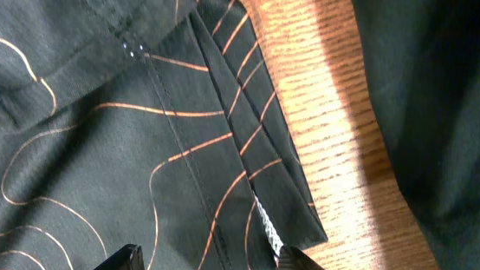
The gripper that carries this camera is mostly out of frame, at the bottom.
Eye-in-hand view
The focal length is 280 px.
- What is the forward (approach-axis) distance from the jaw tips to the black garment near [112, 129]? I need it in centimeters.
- The black garment near [112, 129] is 2.3 cm ahead.
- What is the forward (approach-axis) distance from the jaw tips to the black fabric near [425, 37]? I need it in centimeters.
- The black fabric near [425, 37] is 1.6 cm ahead.
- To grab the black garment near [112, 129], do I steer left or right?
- Left.
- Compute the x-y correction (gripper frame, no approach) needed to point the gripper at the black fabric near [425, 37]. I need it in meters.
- Move the gripper 0.062 m to the right and 0.069 m up.
